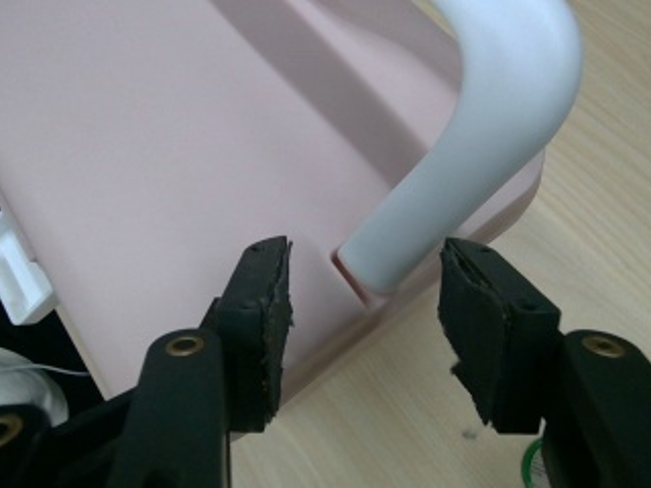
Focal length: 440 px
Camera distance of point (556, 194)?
28.7 centimetres
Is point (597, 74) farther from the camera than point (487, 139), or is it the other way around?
point (597, 74)
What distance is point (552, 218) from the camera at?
28.1 centimetres
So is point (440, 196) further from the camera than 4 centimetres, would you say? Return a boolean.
true
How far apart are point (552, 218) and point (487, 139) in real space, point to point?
23.7 centimetres
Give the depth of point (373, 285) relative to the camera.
12.5 centimetres
